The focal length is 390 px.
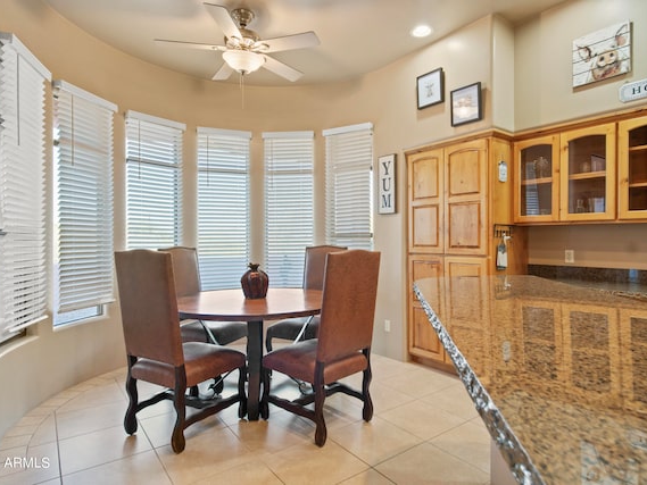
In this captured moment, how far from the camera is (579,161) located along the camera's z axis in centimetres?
298

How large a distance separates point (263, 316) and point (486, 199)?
2.11 metres

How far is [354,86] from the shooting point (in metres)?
4.45

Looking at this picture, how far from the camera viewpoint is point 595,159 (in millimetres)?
2895

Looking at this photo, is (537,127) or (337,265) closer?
(337,265)

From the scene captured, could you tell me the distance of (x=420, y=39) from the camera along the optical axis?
11.8 feet

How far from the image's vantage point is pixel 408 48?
378 centimetres

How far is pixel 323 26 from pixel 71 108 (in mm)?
2258

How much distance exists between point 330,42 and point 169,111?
1906 millimetres

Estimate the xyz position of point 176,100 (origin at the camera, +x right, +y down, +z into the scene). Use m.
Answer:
(-1.62, -1.57, 4.32)

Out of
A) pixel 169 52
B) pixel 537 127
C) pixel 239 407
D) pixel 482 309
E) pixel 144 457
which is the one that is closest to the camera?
pixel 482 309

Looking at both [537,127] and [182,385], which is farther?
[537,127]

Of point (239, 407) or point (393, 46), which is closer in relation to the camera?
point (239, 407)

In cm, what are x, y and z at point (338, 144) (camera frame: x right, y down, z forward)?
(18, -115, 455)

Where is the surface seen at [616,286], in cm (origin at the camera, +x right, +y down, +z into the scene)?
(211, 32, 273)

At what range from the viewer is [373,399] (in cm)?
303

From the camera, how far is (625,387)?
55 centimetres

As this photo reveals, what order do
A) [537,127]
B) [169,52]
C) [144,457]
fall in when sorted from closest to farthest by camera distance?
[144,457] → [537,127] → [169,52]

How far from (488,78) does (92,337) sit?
414 cm

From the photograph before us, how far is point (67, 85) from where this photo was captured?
10.6ft

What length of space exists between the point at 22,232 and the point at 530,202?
3904 mm

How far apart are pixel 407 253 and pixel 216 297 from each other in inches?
76.4

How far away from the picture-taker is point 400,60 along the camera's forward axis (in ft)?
13.1
